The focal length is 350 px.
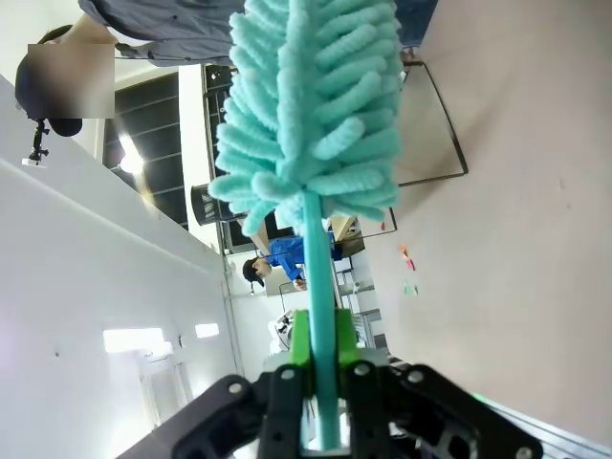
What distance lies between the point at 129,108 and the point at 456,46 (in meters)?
6.53

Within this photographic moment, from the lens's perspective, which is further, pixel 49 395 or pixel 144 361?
pixel 144 361

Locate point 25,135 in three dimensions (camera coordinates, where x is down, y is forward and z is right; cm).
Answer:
(-66.5, 165.1, -184.9)

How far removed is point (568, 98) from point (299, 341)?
32.0 centimetres

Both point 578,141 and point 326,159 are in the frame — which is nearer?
point 326,159

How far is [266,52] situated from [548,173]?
316 mm

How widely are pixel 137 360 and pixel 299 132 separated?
3133 millimetres

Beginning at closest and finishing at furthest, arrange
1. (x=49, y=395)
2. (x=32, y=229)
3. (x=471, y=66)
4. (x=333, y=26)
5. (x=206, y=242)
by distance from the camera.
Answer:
(x=333, y=26) < (x=471, y=66) < (x=49, y=395) < (x=32, y=229) < (x=206, y=242)

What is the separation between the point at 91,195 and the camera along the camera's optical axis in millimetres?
2443

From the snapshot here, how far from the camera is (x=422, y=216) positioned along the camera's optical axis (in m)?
0.68

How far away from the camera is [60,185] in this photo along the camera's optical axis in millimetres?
2001

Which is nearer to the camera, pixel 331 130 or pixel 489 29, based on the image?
pixel 331 130

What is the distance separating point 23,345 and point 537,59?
2.26m

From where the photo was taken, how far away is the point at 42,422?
129.7cm

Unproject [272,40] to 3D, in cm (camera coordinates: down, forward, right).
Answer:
(-8.6, 13.4, -1.5)

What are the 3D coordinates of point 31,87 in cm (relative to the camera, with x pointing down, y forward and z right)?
(-23.9, 38.6, -44.2)

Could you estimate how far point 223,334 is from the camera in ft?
18.61

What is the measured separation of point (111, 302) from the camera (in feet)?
8.22

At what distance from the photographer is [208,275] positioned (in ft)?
18.90

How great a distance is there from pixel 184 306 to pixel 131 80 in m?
4.08

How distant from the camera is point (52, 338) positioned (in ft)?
5.42

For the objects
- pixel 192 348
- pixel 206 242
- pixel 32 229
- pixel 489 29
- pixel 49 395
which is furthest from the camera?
pixel 206 242

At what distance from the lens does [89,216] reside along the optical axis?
2.42 metres
